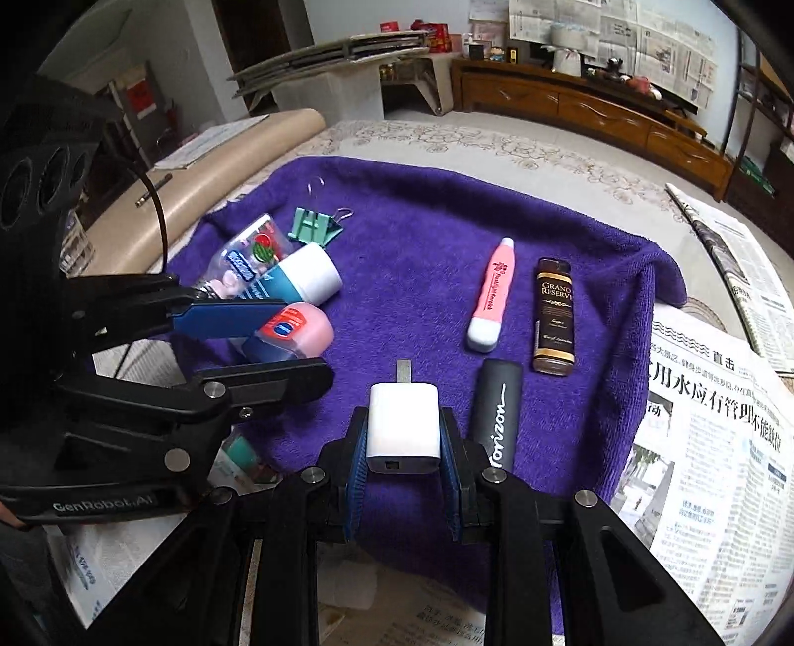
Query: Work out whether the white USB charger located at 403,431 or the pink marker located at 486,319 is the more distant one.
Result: pink marker
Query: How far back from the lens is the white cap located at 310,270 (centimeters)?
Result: 16.2
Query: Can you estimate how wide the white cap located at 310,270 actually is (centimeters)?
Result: 2.6
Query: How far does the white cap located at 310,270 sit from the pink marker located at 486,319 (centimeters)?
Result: 9.9
